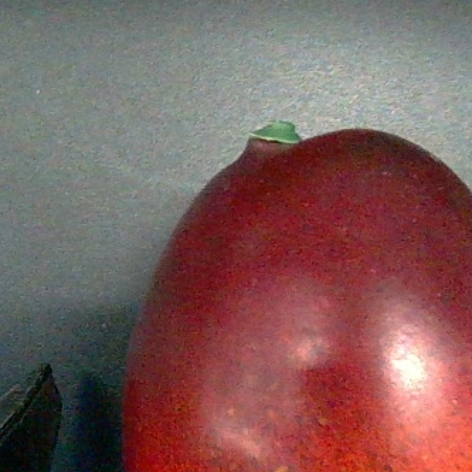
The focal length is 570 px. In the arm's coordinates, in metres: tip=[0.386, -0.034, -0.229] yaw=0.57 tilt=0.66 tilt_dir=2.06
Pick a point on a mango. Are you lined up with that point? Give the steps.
Mango: pixel (347, 389)
Going straight down, the gripper lands at: (279, 380)
Error right in the picture: about 0.002 m
Error up in the picture: about 0.002 m
Picture right, in the arm's axes = (cos(yaw), sin(yaw)) = (cos(0.57), sin(0.57)) = (0.842, 0.540)
Picture up, in the arm's axes = (-sin(yaw), cos(yaw)) = (-0.540, 0.842)
Move = error right * picture right + error up * picture up = 0.002 * (0.842, 0.540) + 0.002 * (-0.540, 0.842) = (0.001, 0.003) m
New position = tip + move = (0.386, -0.034) + (0.001, 0.003) = (0.387, -0.031) m
Length of the move = sqrt(0.001^2 + 0.003^2) = 0.003 m
Lined up (within 0.02 m)? 0.003 < 0.02, so yes
